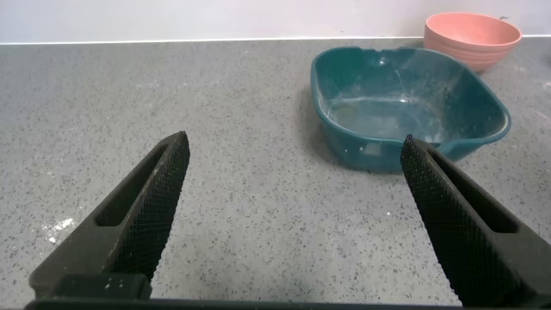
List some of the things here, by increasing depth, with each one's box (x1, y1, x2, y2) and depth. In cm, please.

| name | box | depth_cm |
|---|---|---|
| teal plastic container | [311, 47, 511, 172] | 43.3 |
| pink bowl | [424, 12, 522, 71] | 51.5 |

